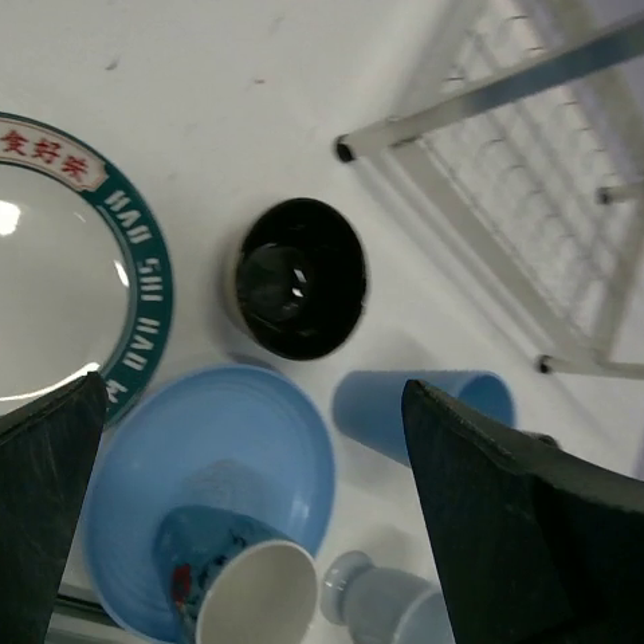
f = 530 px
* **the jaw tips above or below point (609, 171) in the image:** below
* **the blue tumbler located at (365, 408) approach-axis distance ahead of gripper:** 5.3 in
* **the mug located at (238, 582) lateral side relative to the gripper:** left
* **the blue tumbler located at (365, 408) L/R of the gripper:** right
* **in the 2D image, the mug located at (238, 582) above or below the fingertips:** below
